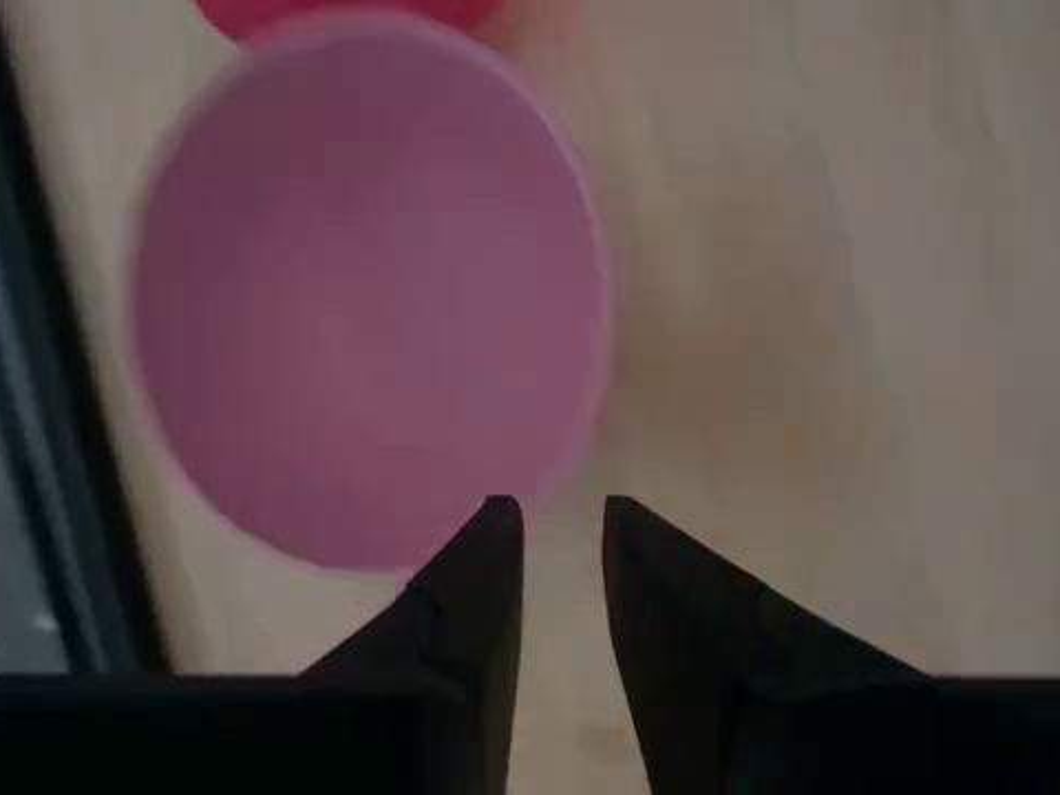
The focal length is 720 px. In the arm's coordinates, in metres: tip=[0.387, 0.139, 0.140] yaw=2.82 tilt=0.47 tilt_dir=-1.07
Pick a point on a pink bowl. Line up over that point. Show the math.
Pink bowl: pixel (372, 277)
Where the gripper would land: (684, 448)
Gap right in the image ~ -0.105 m
Gap up in the image ~ 0.060 m
Image right, in the arm's axes = (cos(yaw), sin(yaw)) = (cos(2.82), sin(2.82)) = (-0.949, 0.316)
Image up, in the arm's axes = (-sin(yaw), cos(yaw)) = (-0.316, -0.949)
Move = gap right * image right + gap up * image up = -0.105 * (-0.949, 0.316) + 0.060 * (-0.316, -0.949) = (0.081, -0.090) m
New position = tip + move = (0.387, 0.139) + (0.081, -0.090) = (0.468, 0.049) m
Length of the move = sqrt(0.081**2 + (-0.090)**2) = 0.121 m
Lined up already (within 0.02 m)? 0.121 >= 0.02, so no
